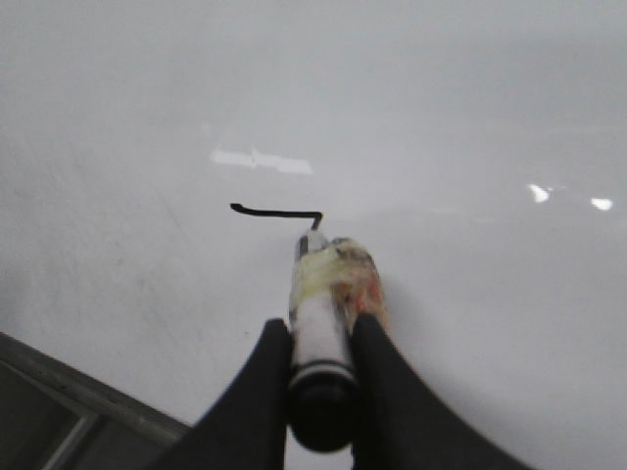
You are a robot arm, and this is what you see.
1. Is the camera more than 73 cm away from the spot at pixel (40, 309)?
no
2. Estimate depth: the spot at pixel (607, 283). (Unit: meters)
0.161 m
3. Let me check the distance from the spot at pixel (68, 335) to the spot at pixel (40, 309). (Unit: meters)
0.029 m
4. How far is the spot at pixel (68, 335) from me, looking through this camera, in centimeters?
31.2 cm
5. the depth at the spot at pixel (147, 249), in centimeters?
26.5 cm
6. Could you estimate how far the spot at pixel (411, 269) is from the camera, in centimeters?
19.4 cm
